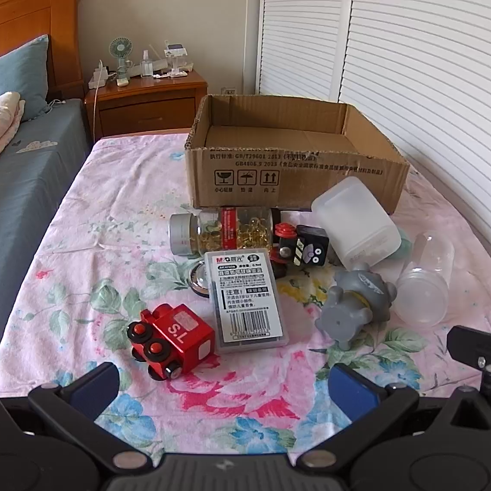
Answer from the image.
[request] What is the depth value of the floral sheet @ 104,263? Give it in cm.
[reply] around 30.5 cm
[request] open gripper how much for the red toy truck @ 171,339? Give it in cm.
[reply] around 5.0 cm
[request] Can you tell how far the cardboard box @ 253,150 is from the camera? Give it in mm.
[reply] around 303 mm
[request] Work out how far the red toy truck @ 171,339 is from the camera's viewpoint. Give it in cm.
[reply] around 21.5 cm
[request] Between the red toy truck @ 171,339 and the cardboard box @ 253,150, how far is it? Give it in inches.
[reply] around 8.1 in
